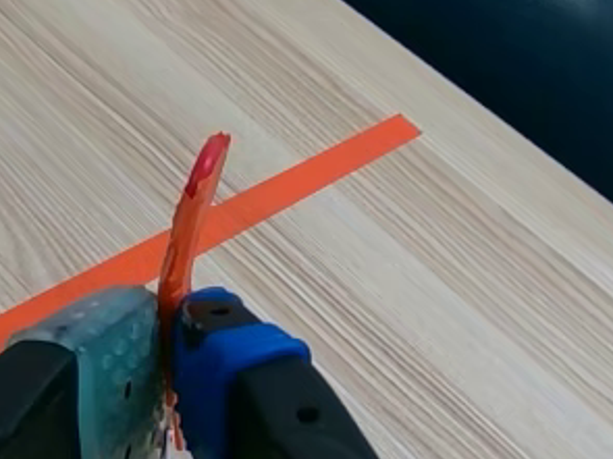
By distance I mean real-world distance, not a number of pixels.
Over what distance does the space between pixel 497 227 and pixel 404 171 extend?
60 mm

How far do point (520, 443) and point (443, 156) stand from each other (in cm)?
18.9

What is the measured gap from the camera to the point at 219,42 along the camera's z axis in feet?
1.640

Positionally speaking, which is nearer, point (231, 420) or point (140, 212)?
point (231, 420)

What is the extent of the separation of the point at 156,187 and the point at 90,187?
3.3 cm

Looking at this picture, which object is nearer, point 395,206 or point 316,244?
point 316,244

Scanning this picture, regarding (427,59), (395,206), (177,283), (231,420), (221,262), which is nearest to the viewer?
(231,420)

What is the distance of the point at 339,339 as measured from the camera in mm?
368

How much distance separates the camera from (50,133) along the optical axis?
1.318 feet

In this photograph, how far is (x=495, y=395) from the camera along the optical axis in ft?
1.228

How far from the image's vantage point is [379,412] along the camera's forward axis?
34.6 centimetres

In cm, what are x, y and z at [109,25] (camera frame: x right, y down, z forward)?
(-11.6, -11.8, 47.8)

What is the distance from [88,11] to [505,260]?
0.278 metres

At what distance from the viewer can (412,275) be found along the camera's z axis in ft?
1.350

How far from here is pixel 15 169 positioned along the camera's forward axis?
0.377 metres

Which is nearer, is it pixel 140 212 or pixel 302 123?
pixel 140 212

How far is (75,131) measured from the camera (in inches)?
16.04

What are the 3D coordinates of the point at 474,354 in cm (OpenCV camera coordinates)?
(7.9, 5.9, 38.8)

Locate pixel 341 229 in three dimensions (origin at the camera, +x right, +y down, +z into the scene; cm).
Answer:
(1.7, 0.1, 41.8)

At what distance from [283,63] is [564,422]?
0.867ft

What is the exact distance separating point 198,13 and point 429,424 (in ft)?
0.981

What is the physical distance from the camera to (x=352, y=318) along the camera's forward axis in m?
0.378

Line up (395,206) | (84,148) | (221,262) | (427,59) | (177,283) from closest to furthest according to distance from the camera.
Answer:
1. (177,283)
2. (221,262)
3. (84,148)
4. (395,206)
5. (427,59)
